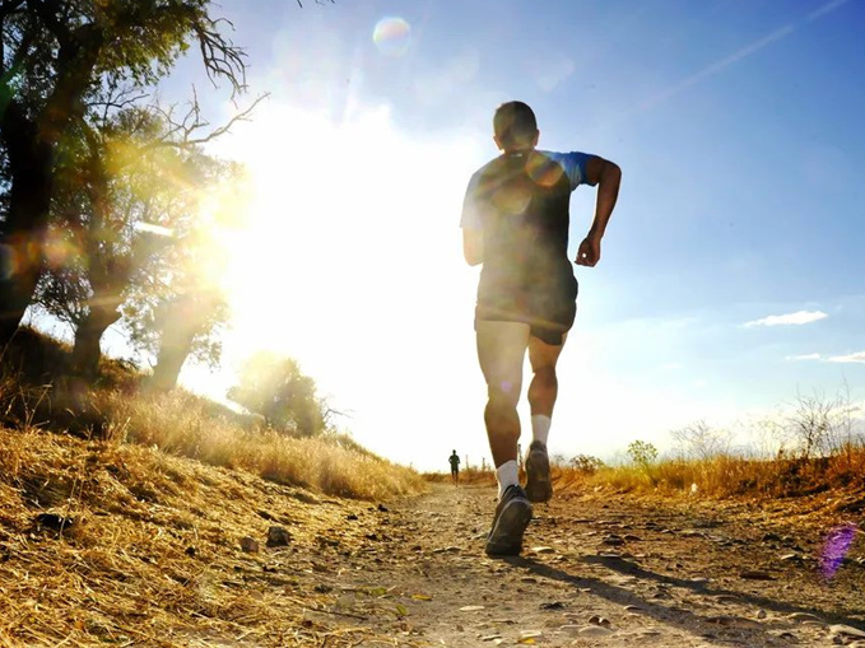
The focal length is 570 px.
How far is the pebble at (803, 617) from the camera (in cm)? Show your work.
Opposite edges: (785, 617), (820, 617)
Physical size ≈ 12.7 cm
Apparent size = 820 − 785 = 35 px
Distance = focal length × physical size / apparent size = 570 × 12.7 / 35 = 206.8 cm
